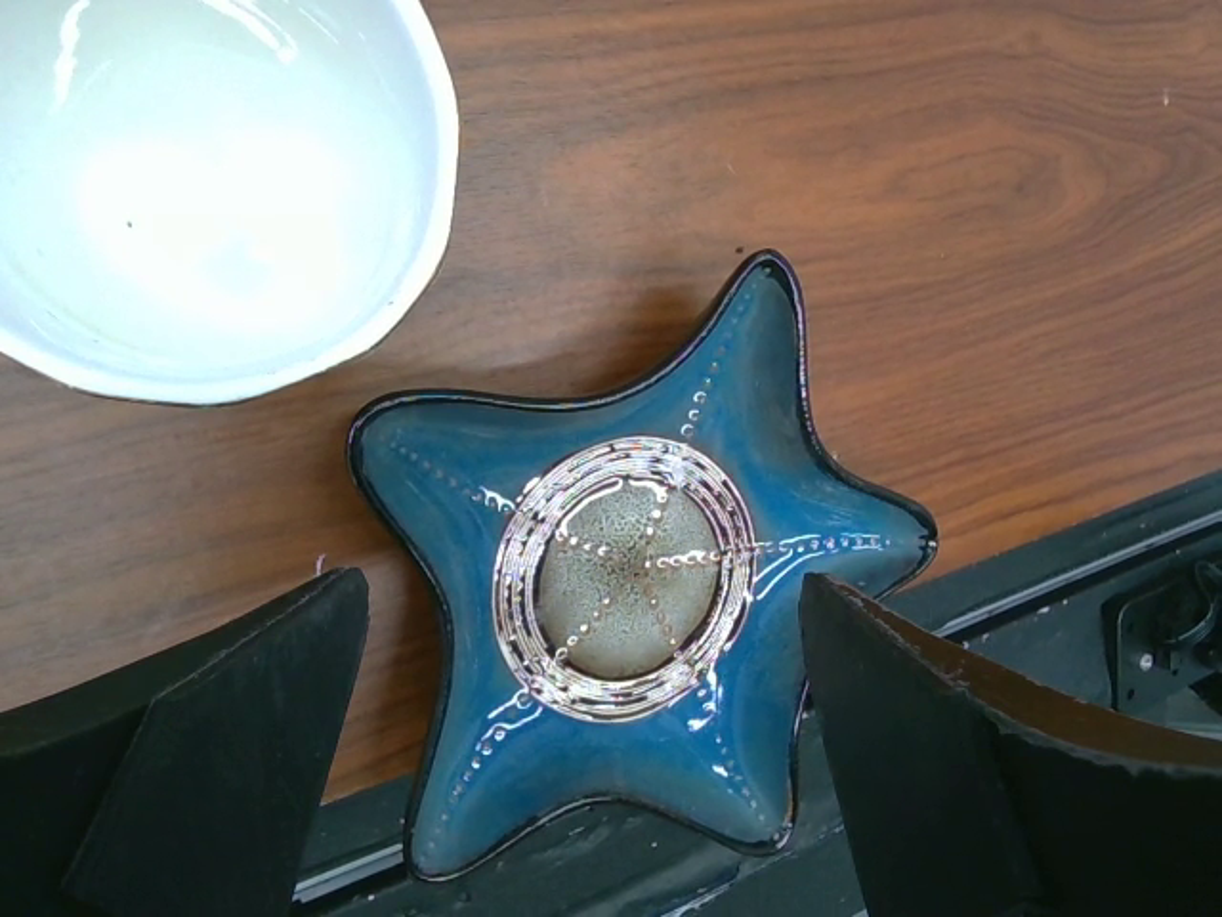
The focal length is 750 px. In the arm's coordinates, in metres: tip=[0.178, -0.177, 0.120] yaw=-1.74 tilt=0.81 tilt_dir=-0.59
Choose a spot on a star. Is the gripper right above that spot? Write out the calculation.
Star: pixel (613, 545)
Spot straight below the gripper: (472, 506)
Gap right in the picture ≈ 0.052 m
Gap up in the picture ≈ -0.019 m
Picture right, in the arm's axes = (cos(yaw), sin(yaw)) = (cos(-1.74), sin(-1.74)) = (-0.168, -0.986)
Picture up, in the arm's axes = (-sin(yaw), cos(yaw)) = (0.986, -0.168)
Move = gap right * picture right + gap up * picture up = 0.052 * (-0.168, -0.986) + (-0.019) * (0.986, -0.168) = (-0.027, -0.048) m
New position = tip + move = (0.178, -0.177) + (-0.027, -0.048) = (0.151, -0.225) m
Length of the move = sqrt((-0.027)^2 + (-0.048)^2) = 0.055 m
Lined up (within 0.02 m)? 0.055 >= 0.02, so no
